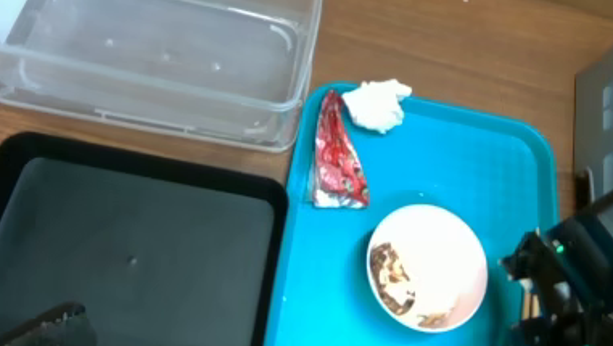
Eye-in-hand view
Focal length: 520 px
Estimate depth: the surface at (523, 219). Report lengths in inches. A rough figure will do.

That's 23 in.

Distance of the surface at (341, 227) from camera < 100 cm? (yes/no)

Yes.

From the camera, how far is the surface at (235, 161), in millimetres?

The camera is 561 mm from the surface at (235, 161).

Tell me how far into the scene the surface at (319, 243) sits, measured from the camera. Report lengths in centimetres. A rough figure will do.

It's roughly 54 cm from the lens.

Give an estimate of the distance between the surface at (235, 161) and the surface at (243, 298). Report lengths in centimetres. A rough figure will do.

It's about 14 cm.

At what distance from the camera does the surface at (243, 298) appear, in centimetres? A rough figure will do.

I'd estimate 51 cm.

